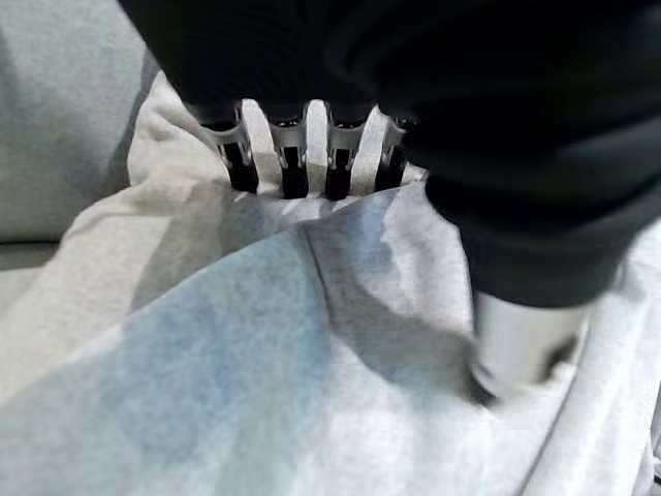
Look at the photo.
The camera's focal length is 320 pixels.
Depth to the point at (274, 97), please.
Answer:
Roughly 80 mm.
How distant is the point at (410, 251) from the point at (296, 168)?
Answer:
It's about 61 mm.
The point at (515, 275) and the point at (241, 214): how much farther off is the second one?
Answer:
My estimate is 79 mm.
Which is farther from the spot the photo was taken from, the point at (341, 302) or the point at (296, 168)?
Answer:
Probably the point at (296, 168).
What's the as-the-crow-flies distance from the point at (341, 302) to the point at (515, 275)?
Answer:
Around 63 mm.
